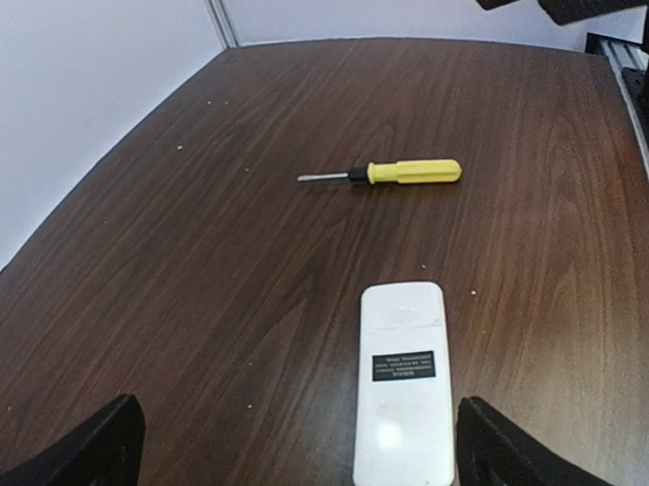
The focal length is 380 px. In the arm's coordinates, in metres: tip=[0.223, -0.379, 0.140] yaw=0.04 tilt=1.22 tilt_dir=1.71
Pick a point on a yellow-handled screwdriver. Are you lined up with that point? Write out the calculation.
Yellow-handled screwdriver: at (446, 170)
Going straight down, the gripper lands at: (354, 474)
Error right in the image ≈ 0.100 m
Error up in the image ≈ 0.224 m
Image right, in the arm's axes = (cos(yaw), sin(yaw)) = (cos(0.04), sin(0.04)) = (0.999, 0.040)
Image up, in the arm's axes = (-sin(yaw), cos(yaw)) = (-0.040, 0.999)
Move = error right × image right + error up × image up = 0.100 × (0.999, 0.040) + 0.224 × (-0.040, 0.999) = (0.091, 0.228) m
Goal = tip + move = (0.223, -0.379) + (0.091, 0.228) = (0.314, -0.151) m
Distance to move = √(0.091² + 0.228²) = 0.245 m
Lined up (within 0.02 m)? 0.245 ≥ 0.02, so no
